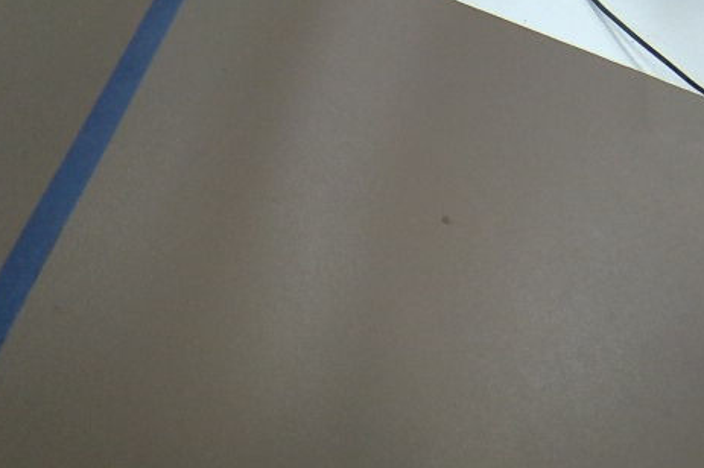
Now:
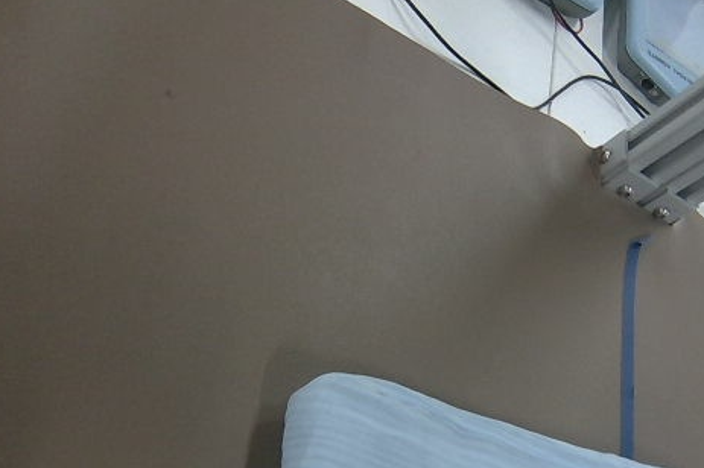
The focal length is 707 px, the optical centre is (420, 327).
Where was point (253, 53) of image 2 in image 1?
[524, 147]
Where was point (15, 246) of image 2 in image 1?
[309, 442]
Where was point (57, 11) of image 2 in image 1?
[314, 141]
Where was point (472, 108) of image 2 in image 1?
out of view
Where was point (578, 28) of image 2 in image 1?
out of view
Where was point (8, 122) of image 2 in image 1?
[282, 285]
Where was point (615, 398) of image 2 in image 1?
out of view
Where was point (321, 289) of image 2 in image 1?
[656, 436]
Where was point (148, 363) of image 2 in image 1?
out of view
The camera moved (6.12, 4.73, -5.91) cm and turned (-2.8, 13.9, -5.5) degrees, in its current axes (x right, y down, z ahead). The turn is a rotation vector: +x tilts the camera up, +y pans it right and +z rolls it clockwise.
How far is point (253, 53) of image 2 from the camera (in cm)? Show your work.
In image 1: (524, 147)
Lens distortion: small
With the camera's turn undone = (524, 147) rotated by (2.8, -13.9, 5.5) degrees = (371, 114)
Parallax in x = 371 - 253 = 118 px
Pixels from centre = 371 - 420 = -49 px
Depth = (focal length * move right - pixels from centre * move ahead) / parallax = (707 * 6.12 - (-49) * (-5.91)) / 118 = (4326.84 - 289.59) / 118 = 4037.25 / 118 = 34.2 cm
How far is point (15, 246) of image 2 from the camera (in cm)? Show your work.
In image 1: (309, 442)
Lens distortion: small
With the camera's turn undone = (309, 442) rotated by (2.8, -13.9, 5.5) degrees = (114, 393)
Parallax in y = 393 - 246 = 147 px
Pixels from centre = 393 - 327 = 66 px
Depth = (focal length * move down - pixels from centre * move ahead) / parallax = (707 * 4.73 - 66 * (-5.91)) / 147 = (3344.11 - (-390.06)) / 147 = 3734.17 / 147 = 25.4 cm
